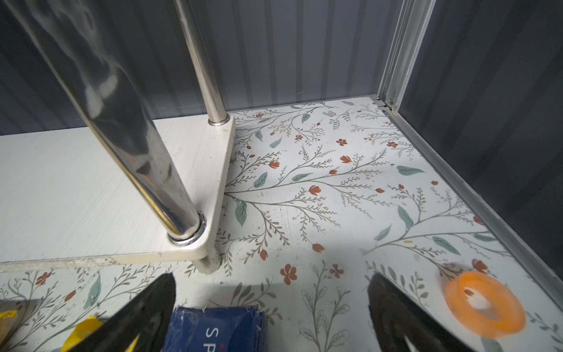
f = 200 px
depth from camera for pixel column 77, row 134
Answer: The estimated depth of pixel column 77, row 134 from the camera is 0.285 meters.
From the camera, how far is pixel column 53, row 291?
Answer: The camera is separated from pixel column 53, row 291 by 0.201 meters.
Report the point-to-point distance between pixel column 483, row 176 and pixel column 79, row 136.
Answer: The segment joining pixel column 483, row 176 and pixel column 79, row 136 has a length of 0.571 meters.
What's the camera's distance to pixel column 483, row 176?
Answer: Measured from the camera, pixel column 483, row 176 is 0.272 meters away.
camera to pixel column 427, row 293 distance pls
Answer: Measured from the camera, pixel column 427, row 293 is 0.169 meters away.
